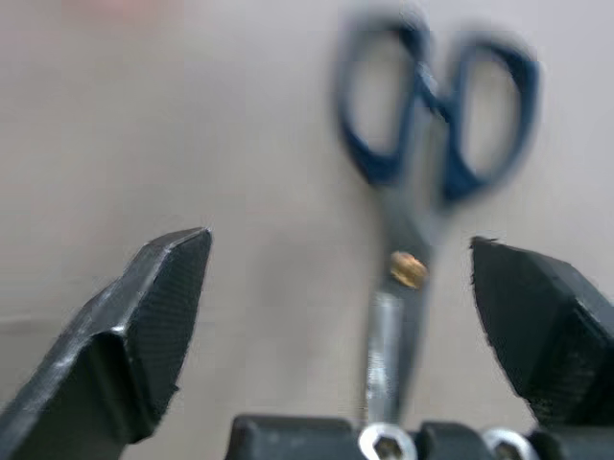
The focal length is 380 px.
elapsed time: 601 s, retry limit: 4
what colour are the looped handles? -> Dark blue
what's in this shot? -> A blurry view of a pair of scissors on a plain light surface, with black gripper fingers at the sides.
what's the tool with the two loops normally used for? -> It's used for cutting things like paper or tape.
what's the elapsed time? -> The elapsed time is 601 s.
Please tell me the depth of the spot at (321,269) as seen from the camera. (in centimeters) -> 13.5 centimeters
